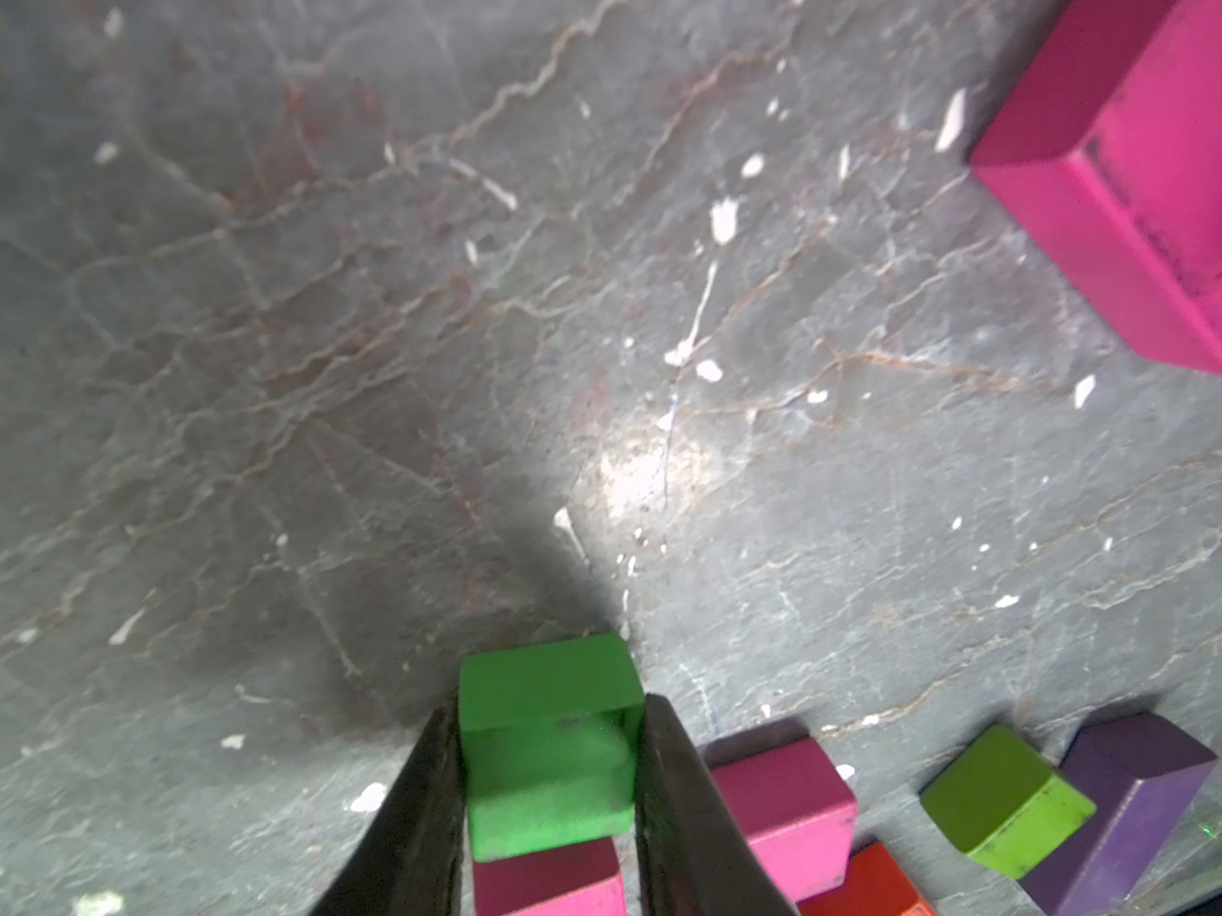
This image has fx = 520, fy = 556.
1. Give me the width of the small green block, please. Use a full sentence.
The physical width of the small green block comes out to 3 cm.
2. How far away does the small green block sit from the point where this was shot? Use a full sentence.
The z-distance from the camera to the small green block is 8 cm.
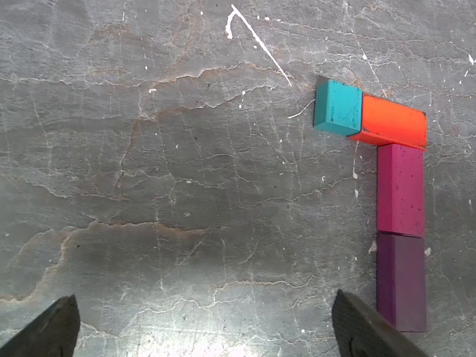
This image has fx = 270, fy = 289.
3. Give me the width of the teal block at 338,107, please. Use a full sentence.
The physical width of the teal block at 338,107 comes out to 3 cm.
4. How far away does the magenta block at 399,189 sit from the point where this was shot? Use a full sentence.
The z-distance from the camera to the magenta block at 399,189 is 19 cm.
